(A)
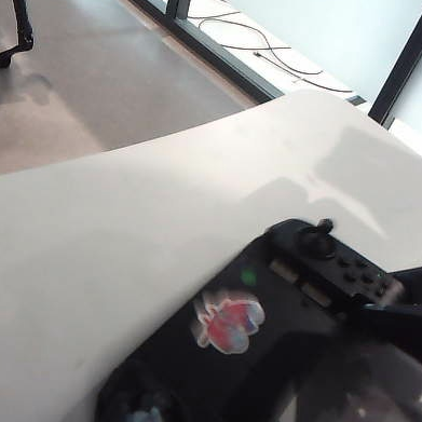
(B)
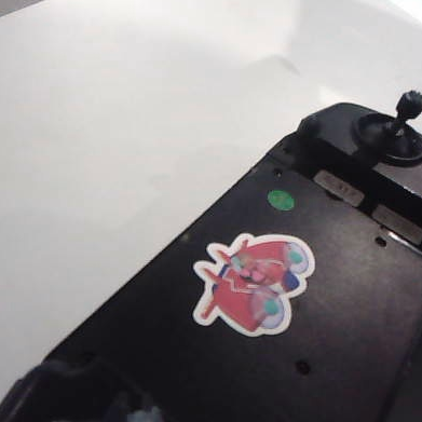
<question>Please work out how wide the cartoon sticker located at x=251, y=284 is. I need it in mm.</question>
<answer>The width across the cartoon sticker located at x=251, y=284 works out to 34 millimetres.</answer>
